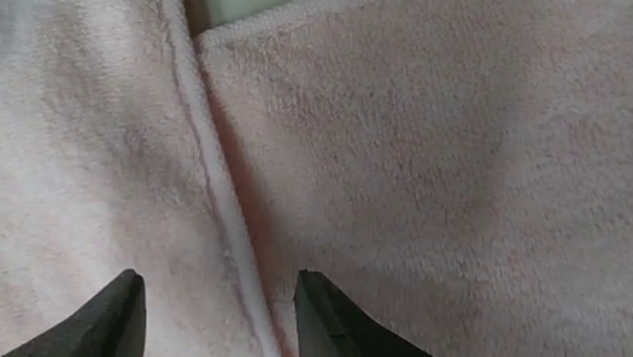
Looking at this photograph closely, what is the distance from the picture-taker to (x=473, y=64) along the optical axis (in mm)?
144

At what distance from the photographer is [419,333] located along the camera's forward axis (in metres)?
0.161

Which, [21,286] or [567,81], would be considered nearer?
[567,81]

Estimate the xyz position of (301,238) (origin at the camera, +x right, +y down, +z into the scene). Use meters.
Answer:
(-0.004, 0.016, 0.165)

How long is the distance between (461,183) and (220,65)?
6.8 centimetres

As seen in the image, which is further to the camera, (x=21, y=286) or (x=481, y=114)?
(x=21, y=286)

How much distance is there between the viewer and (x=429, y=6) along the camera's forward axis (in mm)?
144

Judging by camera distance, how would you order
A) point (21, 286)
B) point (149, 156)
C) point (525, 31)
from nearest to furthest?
point (525, 31) < point (149, 156) < point (21, 286)

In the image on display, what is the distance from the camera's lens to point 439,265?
0.156 metres

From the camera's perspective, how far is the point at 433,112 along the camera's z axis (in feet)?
0.489

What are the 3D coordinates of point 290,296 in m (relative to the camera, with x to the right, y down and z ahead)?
(-0.008, 0.033, 0.169)

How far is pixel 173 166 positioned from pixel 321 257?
0.049m

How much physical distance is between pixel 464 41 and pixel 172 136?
3.16 inches

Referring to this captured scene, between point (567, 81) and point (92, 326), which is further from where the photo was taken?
point (567, 81)

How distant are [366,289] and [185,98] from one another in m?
0.071

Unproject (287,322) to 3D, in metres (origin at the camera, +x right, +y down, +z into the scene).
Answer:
(-0.009, 0.040, 0.171)

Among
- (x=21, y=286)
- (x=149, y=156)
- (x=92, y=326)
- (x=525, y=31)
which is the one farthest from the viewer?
(x=21, y=286)

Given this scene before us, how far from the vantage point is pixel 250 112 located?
16.2 centimetres

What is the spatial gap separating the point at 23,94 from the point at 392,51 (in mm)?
113

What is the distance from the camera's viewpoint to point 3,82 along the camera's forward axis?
18.2cm

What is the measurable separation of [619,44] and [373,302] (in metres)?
0.081

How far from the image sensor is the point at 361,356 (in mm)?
92

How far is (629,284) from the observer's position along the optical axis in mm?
144
